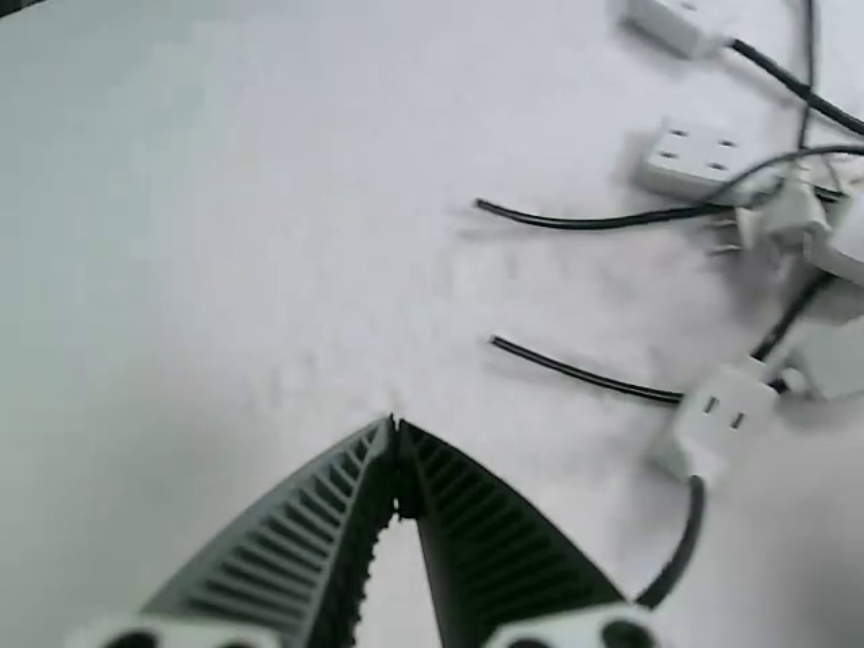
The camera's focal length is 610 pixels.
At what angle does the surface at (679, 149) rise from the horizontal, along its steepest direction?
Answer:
5 degrees
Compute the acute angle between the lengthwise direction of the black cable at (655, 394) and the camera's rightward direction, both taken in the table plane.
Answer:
21 degrees
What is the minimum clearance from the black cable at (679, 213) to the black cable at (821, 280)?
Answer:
4.6 cm
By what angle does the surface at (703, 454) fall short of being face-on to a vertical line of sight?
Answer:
2 degrees
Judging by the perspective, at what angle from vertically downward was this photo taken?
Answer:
19 degrees
